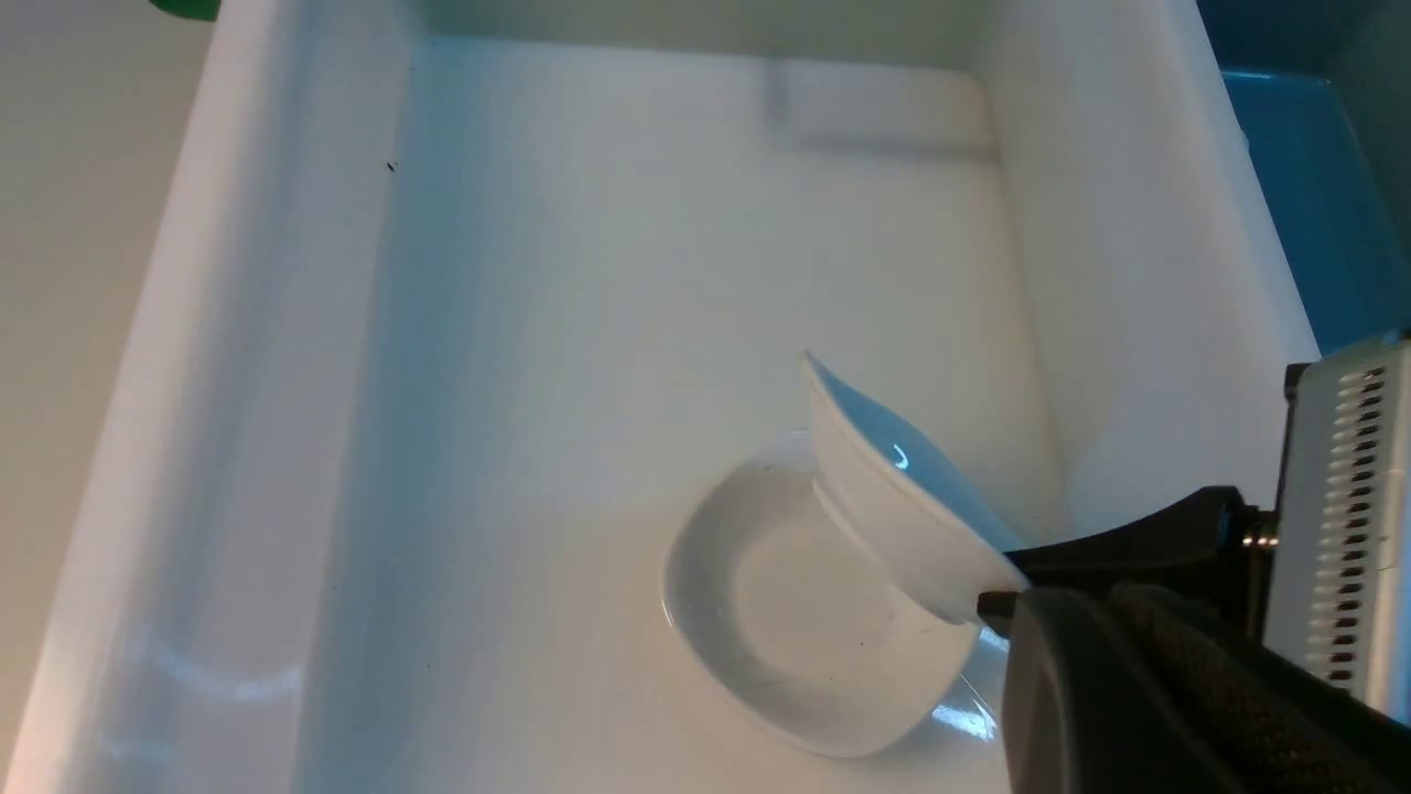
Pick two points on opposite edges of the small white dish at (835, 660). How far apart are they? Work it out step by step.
Physical size ≈ 13.0 cm
Opposite edges: (708, 495), (911, 729)
Size in the image = √((911 − 708)² + (729 − 495)²) = 310 px
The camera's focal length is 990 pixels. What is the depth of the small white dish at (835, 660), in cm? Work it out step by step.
Distance = focal length × physical size ÷ size in the image = 990 × 13.0 ÷ 310 = 41.5 cm
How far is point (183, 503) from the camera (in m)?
0.304
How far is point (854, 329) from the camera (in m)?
0.505
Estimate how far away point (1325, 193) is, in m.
0.596
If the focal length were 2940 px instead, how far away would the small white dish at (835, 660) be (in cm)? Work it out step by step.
Distance = focal length × physical size ÷ size in the image = 2940 × 13.0 ÷ 310 = 123.3 cm
